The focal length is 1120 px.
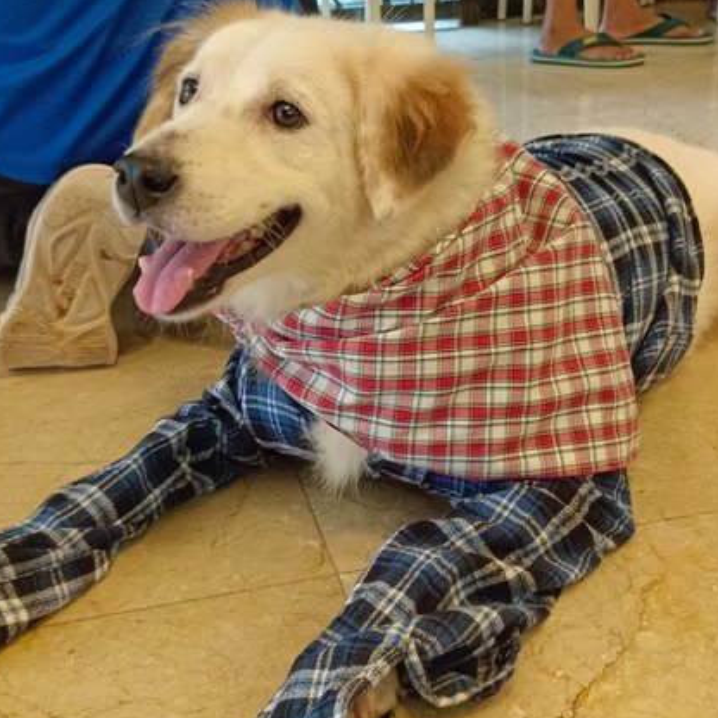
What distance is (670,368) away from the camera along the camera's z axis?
155cm

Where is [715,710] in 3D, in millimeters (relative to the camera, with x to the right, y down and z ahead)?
(309, 305, 984)

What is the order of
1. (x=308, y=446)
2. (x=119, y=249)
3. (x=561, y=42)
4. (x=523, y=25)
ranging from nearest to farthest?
(x=308, y=446) < (x=119, y=249) < (x=561, y=42) < (x=523, y=25)

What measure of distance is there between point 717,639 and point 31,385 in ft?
3.43

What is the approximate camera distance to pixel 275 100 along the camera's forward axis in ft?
3.81

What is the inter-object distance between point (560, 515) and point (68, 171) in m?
0.99

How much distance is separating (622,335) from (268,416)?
0.42 meters

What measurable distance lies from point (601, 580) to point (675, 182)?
0.64m

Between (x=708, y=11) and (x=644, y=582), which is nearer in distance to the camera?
(x=644, y=582)

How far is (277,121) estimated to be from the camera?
3.81 feet

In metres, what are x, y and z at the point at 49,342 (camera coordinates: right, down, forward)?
(-0.47, -0.02, 1.67)

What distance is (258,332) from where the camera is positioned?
1.30 meters

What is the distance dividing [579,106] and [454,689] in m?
2.45

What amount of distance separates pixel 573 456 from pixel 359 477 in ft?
0.88

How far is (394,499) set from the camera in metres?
1.34

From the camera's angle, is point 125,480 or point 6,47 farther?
point 6,47

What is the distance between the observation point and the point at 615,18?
4103mm

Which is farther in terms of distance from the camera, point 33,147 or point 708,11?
point 708,11

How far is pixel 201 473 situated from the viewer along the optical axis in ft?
4.33

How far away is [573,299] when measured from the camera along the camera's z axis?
4.07 feet

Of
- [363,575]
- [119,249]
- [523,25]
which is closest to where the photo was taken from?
[363,575]

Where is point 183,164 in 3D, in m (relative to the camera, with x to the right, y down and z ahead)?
(-0.17, -0.19, 1.10)

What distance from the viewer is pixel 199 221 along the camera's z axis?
3.59 feet
